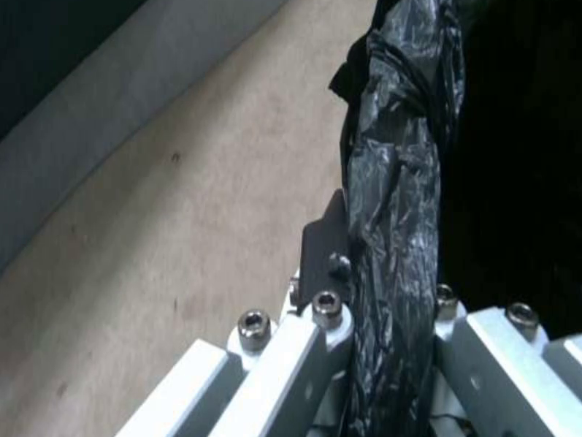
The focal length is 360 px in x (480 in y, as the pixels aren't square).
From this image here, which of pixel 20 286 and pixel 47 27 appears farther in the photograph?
pixel 20 286

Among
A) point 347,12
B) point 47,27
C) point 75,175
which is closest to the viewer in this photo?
point 47,27

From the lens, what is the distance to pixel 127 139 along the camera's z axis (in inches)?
29.49

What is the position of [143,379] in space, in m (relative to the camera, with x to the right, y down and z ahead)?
(-0.187, 0.154, 0.463)

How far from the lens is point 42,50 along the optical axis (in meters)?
0.525

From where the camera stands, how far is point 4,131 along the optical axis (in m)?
0.520

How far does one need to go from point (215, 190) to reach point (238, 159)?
0.204ft

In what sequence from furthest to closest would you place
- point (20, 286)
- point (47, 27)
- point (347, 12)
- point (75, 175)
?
point (347, 12)
point (75, 175)
point (20, 286)
point (47, 27)

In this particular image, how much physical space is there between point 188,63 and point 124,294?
0.412 meters

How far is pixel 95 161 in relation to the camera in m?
0.714

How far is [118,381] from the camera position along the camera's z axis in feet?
1.543

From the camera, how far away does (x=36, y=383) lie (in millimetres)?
498

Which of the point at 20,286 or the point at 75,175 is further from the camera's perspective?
the point at 75,175

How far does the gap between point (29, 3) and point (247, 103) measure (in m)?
0.353

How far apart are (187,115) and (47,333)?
38.5 centimetres

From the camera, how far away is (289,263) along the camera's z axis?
507 millimetres

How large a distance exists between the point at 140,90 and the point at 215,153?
0.202 metres

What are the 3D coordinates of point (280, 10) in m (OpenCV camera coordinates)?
(-0.026, -0.385, 0.882)

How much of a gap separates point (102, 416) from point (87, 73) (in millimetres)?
434

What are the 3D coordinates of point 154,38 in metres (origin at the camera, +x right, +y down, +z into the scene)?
(-0.264, -0.263, 0.707)

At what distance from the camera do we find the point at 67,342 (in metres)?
0.523

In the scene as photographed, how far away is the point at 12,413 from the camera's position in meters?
0.479

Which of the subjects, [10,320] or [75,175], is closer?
[10,320]
